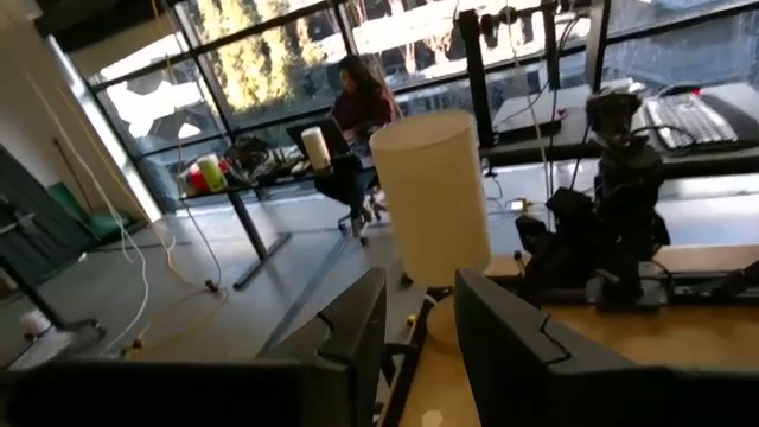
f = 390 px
What's the real length of the large white cylinder at (x=422, y=147), longest dimension? Use centimetres.
~27.4 centimetres
Before I pick it up, is the large white cylinder at (x=422, y=147) wider than 9 centimetres?
Yep
Depth to the large white cylinder at (x=422, y=147), please. Use centimetres.
~50.9 centimetres
